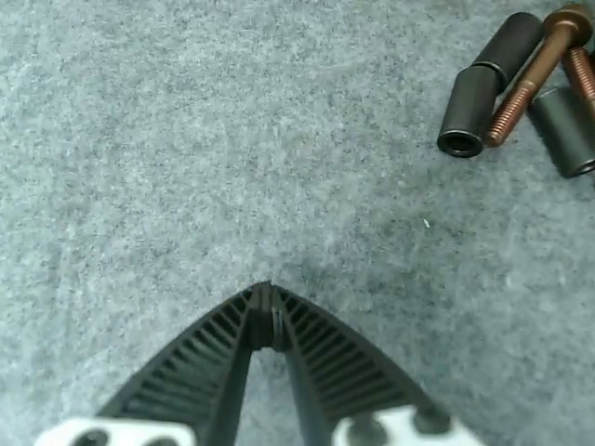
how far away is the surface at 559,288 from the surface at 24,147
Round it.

23 cm or so.

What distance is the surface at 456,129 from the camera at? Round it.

I'd say 17 cm.

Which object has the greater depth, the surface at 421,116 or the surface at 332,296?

Looks like the surface at 421,116.

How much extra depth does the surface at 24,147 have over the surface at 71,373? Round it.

Roughly 3 cm.

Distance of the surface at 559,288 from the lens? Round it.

16 cm.

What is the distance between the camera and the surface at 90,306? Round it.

16 cm from the camera.

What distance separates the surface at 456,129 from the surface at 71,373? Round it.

About 17 cm apart.

